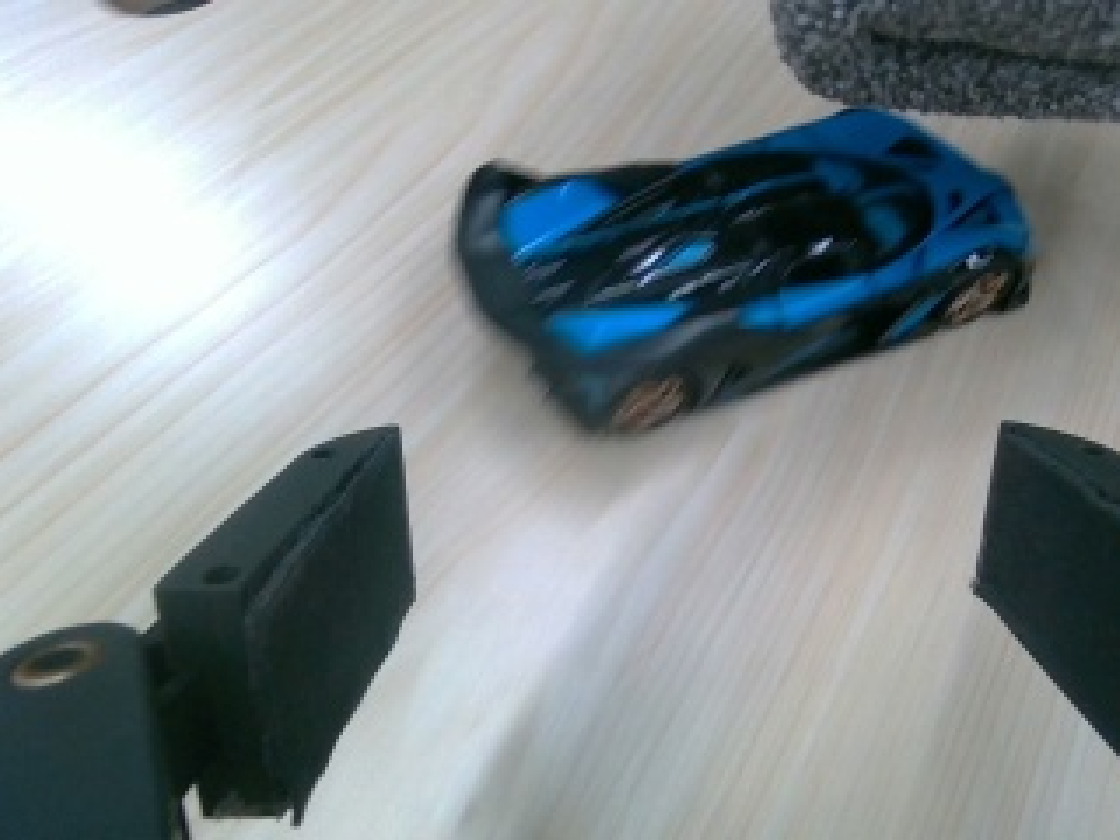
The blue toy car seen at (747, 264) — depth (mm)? Somewhere near 174 mm.
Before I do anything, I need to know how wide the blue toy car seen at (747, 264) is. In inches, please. Just about 2.5 in.
